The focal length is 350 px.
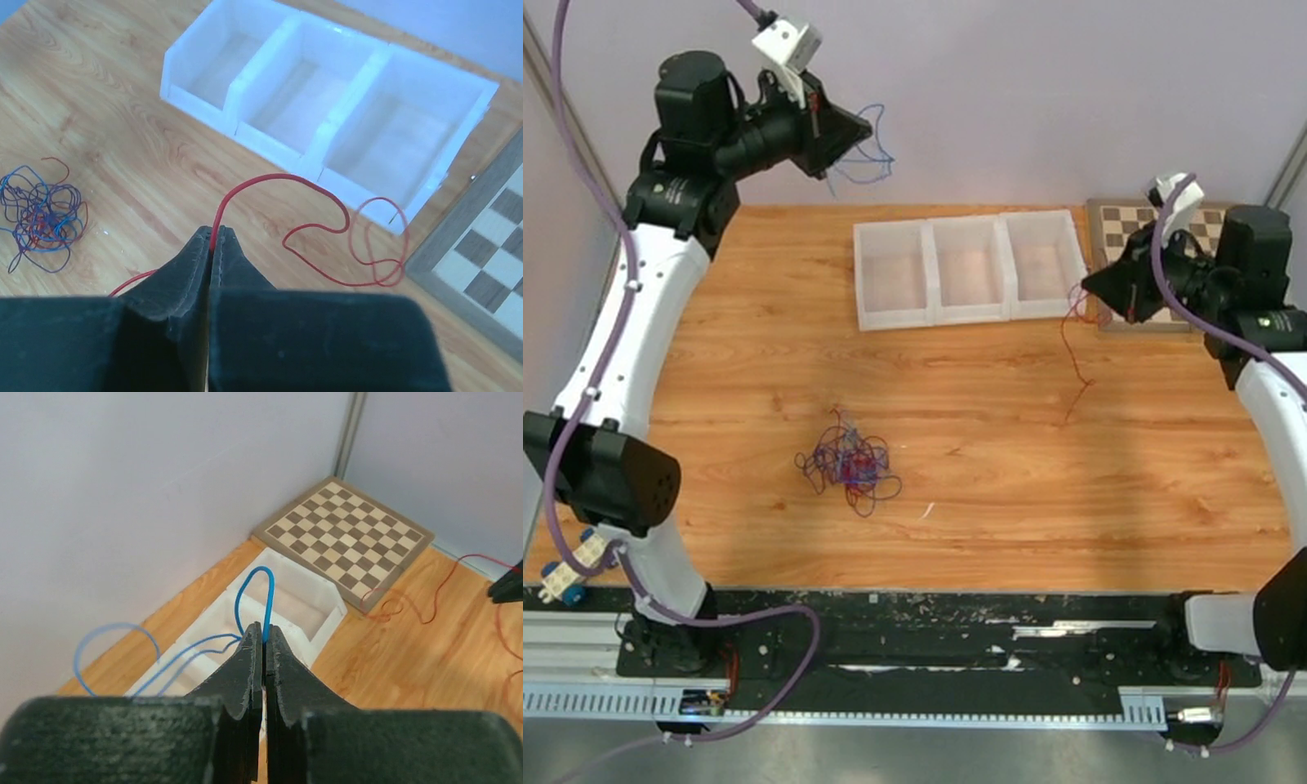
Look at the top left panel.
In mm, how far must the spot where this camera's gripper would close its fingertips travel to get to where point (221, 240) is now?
28

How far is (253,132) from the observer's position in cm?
43.7

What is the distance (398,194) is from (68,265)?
0.432 m

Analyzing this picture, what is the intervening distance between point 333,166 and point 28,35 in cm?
62.4

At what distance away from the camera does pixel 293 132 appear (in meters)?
0.479

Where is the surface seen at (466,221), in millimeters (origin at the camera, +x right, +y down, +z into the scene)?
(216, 27, 393)

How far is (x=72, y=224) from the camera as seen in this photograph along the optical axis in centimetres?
46.8

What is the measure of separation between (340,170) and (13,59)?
0.621 metres

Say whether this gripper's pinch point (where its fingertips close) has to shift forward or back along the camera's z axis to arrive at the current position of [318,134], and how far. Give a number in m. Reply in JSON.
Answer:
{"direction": "forward", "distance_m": 0.245}

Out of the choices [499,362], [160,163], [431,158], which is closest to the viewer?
[499,362]

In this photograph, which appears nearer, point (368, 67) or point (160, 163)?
point (368, 67)

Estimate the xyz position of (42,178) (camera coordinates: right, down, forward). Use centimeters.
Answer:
(-33.3, -2.6, 50.2)

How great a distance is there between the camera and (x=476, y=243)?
0.384 metres

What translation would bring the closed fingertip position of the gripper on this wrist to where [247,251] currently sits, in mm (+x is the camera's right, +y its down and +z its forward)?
(3, 50, 282)

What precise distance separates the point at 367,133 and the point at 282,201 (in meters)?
0.141

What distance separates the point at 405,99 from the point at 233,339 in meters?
0.491

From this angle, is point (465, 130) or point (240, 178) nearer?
point (465, 130)

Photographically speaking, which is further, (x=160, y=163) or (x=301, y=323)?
(x=160, y=163)

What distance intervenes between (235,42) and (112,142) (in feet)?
0.808

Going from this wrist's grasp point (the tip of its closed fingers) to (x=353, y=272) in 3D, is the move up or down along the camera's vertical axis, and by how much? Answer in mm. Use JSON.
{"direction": "down", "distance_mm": 69}

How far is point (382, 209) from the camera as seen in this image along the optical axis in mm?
392

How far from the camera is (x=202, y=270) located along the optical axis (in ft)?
0.307

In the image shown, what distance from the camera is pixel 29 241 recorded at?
46.4cm

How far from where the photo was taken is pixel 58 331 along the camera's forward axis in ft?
0.097

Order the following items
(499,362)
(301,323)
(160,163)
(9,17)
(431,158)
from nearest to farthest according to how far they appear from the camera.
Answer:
(301,323)
(499,362)
(431,158)
(160,163)
(9,17)

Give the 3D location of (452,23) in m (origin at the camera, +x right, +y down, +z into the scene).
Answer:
(0.240, -0.219, 0.466)

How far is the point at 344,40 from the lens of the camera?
0.443m
